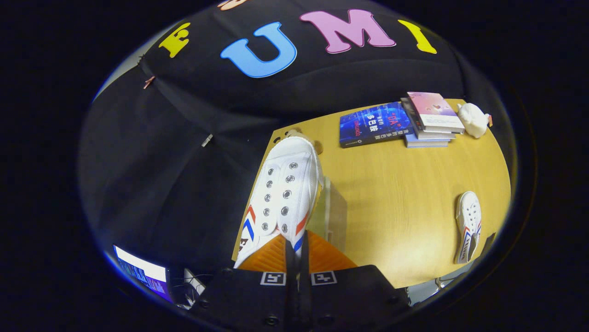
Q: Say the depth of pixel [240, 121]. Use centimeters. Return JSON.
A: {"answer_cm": 88.2}
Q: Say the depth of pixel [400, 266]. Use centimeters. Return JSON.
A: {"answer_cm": 22.4}
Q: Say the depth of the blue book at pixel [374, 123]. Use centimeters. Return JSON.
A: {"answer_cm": 46.1}
